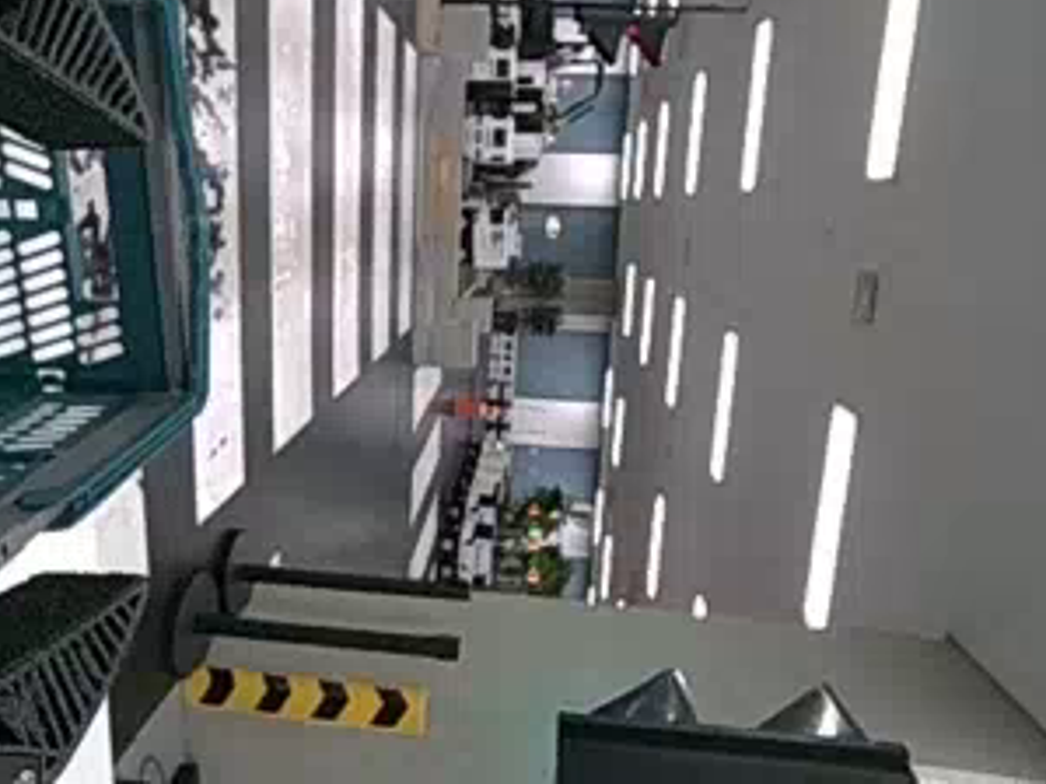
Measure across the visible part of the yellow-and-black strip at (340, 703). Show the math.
Actual span ≈ 78.7 cm
Edge pixels: (186, 687), (426, 712)
Apparent span = sqrt((426 - 186)^2 + (712 - 687)^2) = 241 px
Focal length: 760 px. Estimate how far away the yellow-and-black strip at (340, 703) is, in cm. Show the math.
Distance = focal length * actual span / apparent span = 760 * 78.7 / 241 = 248.2 cm
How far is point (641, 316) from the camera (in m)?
10.78
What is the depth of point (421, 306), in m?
6.64
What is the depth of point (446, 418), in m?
9.41
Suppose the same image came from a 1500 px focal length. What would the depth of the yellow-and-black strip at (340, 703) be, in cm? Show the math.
Distance = focal length * actual span / apparent span = 1500 * 78.7 / 241 = 489.8 cm
